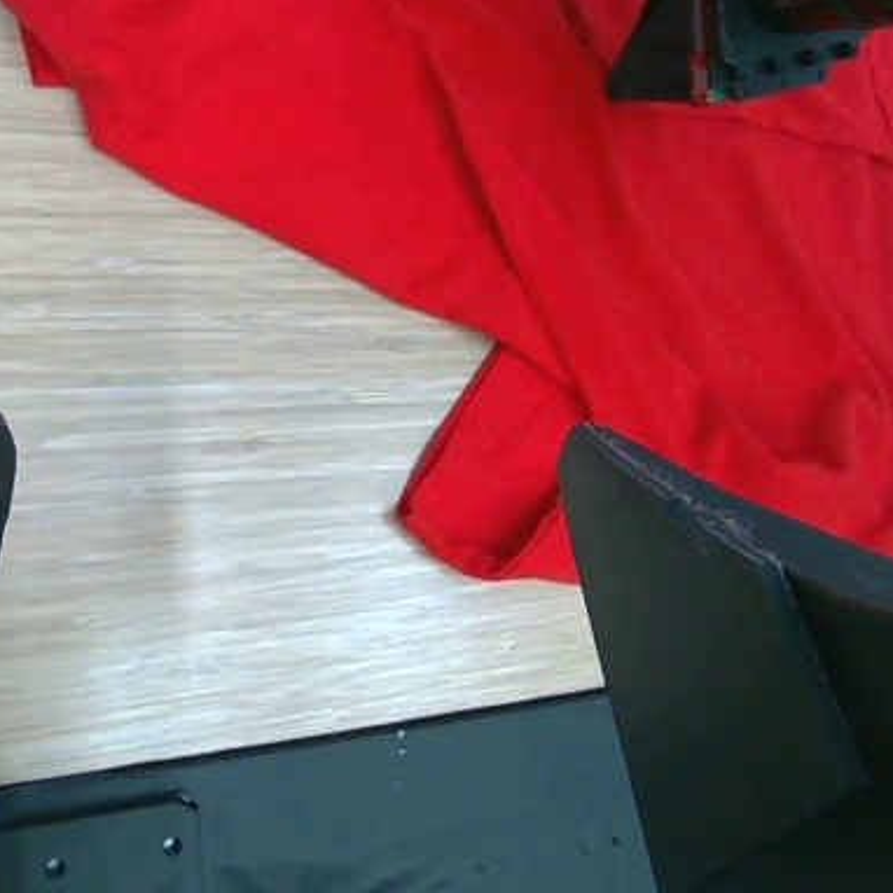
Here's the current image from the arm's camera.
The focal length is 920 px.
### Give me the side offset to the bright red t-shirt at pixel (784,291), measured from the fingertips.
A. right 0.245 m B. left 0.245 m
A.

